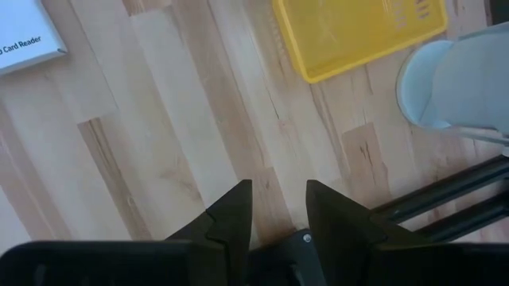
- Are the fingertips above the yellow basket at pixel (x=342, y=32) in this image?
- No.
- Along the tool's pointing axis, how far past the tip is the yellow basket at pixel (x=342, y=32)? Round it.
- 22 cm.
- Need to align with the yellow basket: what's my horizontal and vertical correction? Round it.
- Right 9 cm; up 7 cm.
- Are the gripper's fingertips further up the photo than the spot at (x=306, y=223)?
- Yes.
